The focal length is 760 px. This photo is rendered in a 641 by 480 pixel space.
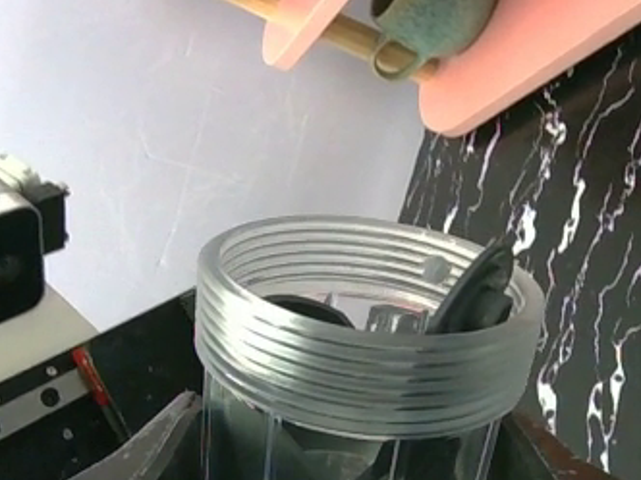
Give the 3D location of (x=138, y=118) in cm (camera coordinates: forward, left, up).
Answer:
(74.2, 17.2, 11.4)

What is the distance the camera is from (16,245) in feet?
0.772

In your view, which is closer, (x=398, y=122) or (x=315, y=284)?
(x=315, y=284)

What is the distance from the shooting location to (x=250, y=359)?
10.7 cm

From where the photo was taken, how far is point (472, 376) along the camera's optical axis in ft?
0.343

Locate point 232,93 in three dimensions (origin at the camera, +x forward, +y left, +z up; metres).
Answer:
(0.770, 0.086, 0.143)

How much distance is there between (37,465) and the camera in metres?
0.233

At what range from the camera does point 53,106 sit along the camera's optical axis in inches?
28.30

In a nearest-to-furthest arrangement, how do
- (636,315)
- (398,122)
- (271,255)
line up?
(271,255) → (636,315) → (398,122)

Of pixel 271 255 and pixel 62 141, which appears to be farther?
pixel 62 141

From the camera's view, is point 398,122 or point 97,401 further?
point 398,122

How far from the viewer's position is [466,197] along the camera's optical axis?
0.673 meters

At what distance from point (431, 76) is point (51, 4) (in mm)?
355

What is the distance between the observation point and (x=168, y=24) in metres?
0.750

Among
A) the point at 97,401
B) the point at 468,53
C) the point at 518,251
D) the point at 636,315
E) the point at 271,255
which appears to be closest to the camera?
the point at 271,255

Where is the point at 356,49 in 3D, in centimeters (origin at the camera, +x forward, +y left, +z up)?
(73.3, -3.5, 17.9)

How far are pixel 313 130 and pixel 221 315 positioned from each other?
0.697m

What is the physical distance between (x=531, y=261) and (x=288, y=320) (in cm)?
47.3

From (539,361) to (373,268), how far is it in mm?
387

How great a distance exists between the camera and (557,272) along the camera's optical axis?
517mm

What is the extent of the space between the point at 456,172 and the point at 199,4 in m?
0.296

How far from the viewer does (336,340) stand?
0.333ft

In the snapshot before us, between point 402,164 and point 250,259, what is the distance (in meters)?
0.702
